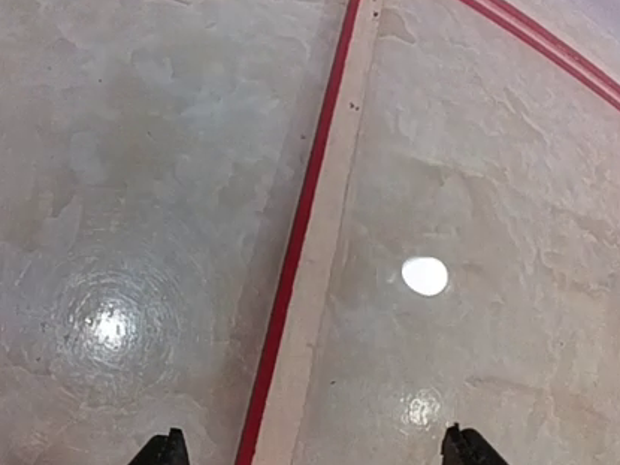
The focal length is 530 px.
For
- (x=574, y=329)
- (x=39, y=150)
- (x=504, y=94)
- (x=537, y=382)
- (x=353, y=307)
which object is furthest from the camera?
(x=504, y=94)

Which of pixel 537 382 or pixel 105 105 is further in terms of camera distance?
pixel 537 382

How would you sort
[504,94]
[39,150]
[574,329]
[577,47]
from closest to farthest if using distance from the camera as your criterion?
[39,150] → [574,329] → [504,94] → [577,47]

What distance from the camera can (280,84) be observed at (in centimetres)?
27.1

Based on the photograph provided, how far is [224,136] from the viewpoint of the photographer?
0.810ft

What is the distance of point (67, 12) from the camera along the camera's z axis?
232 millimetres

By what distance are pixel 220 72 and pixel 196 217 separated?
3.18 inches

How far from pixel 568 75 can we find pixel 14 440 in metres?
0.466

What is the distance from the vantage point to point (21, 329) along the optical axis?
182mm

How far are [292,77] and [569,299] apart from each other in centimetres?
22.4

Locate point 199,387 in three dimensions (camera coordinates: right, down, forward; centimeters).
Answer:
(-4.4, 6.3, 20.5)

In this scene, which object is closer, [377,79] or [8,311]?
[8,311]

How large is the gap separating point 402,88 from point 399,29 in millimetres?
50

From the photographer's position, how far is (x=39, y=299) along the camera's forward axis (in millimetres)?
189

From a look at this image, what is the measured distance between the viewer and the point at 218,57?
26.1 cm

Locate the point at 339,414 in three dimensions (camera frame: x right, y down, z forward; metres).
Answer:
(0.013, 0.081, 0.226)

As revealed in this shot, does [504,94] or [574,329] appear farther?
[504,94]

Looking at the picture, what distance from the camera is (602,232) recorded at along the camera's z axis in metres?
0.355

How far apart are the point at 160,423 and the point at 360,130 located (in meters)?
0.181

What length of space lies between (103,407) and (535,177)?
298 mm

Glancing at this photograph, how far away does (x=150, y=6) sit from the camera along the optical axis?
0.832 ft

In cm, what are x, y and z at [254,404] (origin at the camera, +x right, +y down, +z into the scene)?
(-2.3, 7.1, 21.1)

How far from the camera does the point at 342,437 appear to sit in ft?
0.731
